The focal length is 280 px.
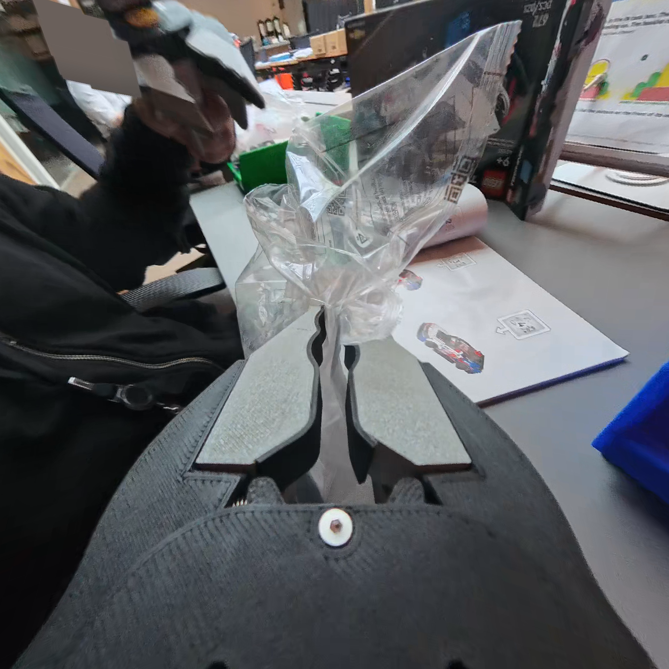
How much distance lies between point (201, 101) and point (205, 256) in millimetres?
995

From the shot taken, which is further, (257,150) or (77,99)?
(77,99)

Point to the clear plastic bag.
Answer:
(365,202)

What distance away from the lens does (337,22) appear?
4.712 meters

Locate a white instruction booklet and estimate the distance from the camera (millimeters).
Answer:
(514,325), 307 millimeters

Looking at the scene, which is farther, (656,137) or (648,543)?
(656,137)

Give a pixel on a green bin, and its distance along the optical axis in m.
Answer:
[260,163], 0.633 m

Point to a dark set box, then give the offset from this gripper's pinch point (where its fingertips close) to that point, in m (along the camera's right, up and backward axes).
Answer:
(525, 101), offset (0.273, 0.319, -0.248)

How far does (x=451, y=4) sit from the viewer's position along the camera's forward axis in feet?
1.323

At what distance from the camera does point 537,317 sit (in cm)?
31.0

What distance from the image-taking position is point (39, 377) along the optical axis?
0.226m

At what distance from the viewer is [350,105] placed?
0.135 meters

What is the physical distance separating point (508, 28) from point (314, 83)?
4.606 meters

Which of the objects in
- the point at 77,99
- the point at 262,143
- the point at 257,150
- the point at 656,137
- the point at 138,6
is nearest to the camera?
the point at 138,6

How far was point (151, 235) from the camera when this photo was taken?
403 mm

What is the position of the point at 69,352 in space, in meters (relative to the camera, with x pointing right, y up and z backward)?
(-0.247, -0.017, -0.261)

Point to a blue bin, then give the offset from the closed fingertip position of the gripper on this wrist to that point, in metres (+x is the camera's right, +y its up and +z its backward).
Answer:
[640, 430], offset (0.193, -0.075, -0.024)

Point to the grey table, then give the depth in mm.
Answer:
[597, 260], 359 mm

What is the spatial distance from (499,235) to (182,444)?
49.5 cm

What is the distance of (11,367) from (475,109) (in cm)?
34.6

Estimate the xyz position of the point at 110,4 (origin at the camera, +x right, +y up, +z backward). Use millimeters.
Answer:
(-187, 276, -235)

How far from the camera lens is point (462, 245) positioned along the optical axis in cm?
42.1

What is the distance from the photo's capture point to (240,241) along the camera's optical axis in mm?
556
